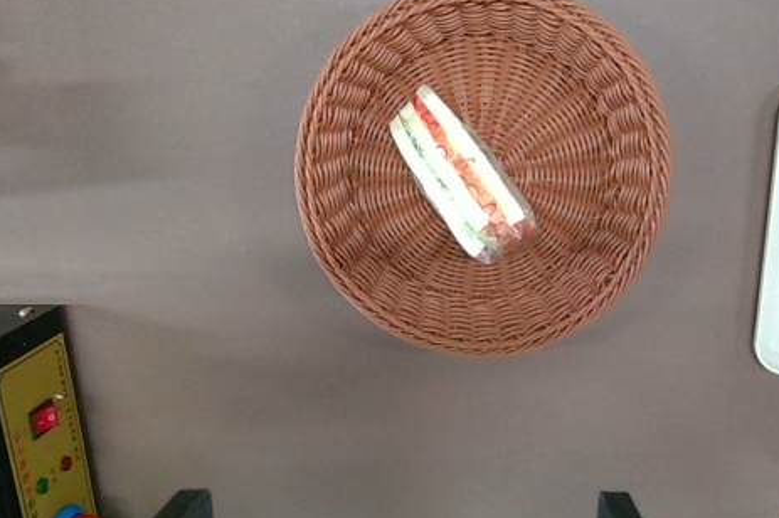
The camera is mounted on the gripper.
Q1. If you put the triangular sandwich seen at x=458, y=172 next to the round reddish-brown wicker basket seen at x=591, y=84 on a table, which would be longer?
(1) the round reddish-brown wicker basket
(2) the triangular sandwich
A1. (1) the round reddish-brown wicker basket

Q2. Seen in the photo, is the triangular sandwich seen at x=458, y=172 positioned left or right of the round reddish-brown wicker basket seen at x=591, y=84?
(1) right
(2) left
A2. (2) left

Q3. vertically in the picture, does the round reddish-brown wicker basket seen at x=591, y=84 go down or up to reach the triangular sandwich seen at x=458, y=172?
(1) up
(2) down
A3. (2) down

